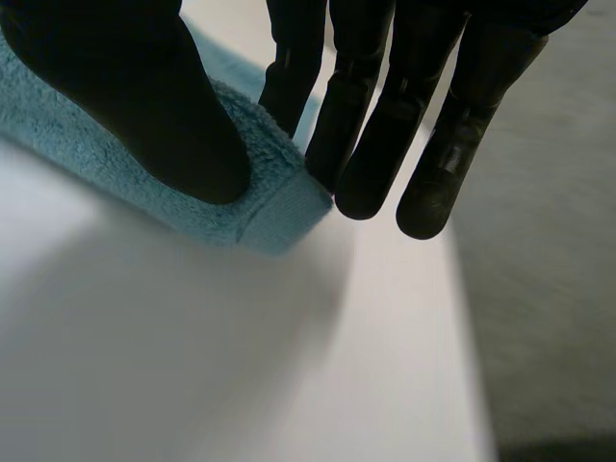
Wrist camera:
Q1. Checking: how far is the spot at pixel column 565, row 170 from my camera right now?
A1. 23.4 inches.

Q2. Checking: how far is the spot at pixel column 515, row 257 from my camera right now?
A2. 27.3 inches.

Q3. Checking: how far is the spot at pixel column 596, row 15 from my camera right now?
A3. 19.1 inches.

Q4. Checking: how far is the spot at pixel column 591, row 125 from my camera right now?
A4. 21.7 inches.

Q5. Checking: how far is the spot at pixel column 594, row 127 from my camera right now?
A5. 21.8 inches.

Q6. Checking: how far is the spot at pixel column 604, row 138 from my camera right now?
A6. 21.9 inches.

